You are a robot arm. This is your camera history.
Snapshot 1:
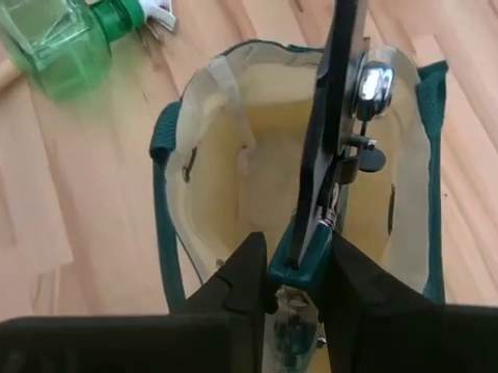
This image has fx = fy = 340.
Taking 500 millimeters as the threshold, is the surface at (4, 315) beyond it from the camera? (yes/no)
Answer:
No
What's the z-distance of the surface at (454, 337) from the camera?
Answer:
It's about 39 millimeters away.
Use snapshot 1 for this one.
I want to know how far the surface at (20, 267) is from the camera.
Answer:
Around 307 millimeters.
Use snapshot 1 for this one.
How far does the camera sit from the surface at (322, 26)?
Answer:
Approximately 333 millimeters.
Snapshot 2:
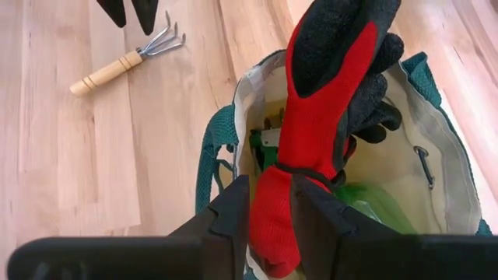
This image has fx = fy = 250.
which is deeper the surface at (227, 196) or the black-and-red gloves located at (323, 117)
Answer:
The black-and-red gloves located at (323, 117) is the more distant one.
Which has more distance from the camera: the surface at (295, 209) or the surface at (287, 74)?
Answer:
The surface at (287, 74) is further away.
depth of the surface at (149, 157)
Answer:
Looks like 301 millimeters.
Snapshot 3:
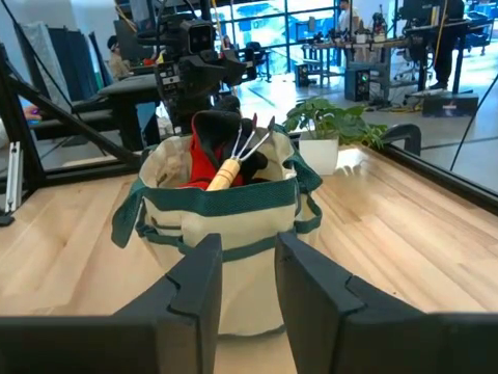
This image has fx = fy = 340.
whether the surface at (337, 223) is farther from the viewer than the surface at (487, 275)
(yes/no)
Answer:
Yes
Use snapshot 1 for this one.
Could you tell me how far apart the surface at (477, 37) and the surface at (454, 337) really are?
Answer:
It comes to 384 millimeters.
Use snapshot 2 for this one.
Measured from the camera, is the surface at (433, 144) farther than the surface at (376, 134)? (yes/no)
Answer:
No
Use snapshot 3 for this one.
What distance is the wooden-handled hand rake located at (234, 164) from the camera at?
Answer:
Around 327 millimeters.
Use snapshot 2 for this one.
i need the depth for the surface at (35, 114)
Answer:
Depth: 318 millimeters.
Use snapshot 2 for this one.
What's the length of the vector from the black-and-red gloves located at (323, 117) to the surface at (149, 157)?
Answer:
I get 223 millimeters.
